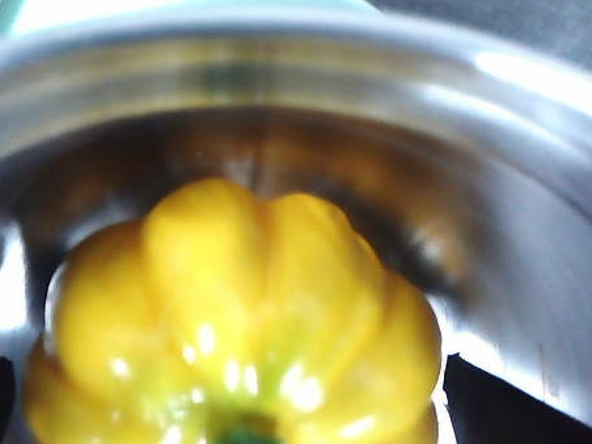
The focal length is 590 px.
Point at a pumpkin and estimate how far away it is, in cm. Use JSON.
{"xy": [236, 427], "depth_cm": 9.6}
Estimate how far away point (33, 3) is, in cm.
17.4
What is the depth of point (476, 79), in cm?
16.5
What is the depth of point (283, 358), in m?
0.10
